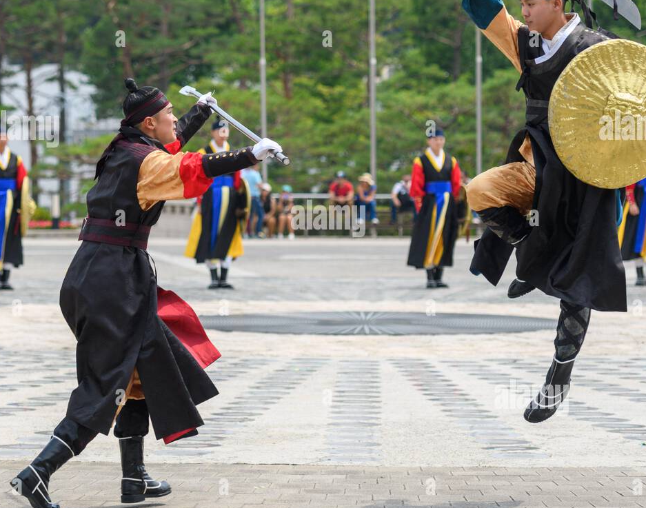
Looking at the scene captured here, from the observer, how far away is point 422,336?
12.3m

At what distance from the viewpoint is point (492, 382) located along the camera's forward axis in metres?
9.25

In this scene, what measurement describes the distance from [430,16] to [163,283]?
1335 inches

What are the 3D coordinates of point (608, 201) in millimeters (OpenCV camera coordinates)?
(1260, -231, 6233)

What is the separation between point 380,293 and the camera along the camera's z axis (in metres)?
16.9

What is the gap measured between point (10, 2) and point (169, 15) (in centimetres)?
696

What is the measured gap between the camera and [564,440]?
7044 millimetres

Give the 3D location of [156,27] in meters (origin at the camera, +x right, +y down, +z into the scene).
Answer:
(-6.07, -8.28, 51.60)

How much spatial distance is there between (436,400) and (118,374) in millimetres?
3378

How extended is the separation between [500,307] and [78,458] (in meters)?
8.93

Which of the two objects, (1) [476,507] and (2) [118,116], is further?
(2) [118,116]

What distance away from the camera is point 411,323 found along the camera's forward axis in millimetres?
13162

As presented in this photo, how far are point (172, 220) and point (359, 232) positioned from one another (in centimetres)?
524

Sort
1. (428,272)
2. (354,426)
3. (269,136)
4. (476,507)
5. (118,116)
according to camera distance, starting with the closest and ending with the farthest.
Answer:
1. (476,507)
2. (354,426)
3. (428,272)
4. (269,136)
5. (118,116)

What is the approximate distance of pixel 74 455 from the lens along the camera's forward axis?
5.51m

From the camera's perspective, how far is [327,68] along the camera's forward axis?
160 ft

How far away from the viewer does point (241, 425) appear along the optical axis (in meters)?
7.57

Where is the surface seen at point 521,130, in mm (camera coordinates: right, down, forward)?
(933, -580, 6632)

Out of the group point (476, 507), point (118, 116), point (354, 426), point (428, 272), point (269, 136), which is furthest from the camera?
point (118, 116)

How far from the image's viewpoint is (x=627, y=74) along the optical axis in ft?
20.0

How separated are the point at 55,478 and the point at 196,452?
0.85 m

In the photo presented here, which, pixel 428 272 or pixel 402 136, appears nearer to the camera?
pixel 428 272

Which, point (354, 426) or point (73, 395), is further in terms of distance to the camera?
point (354, 426)
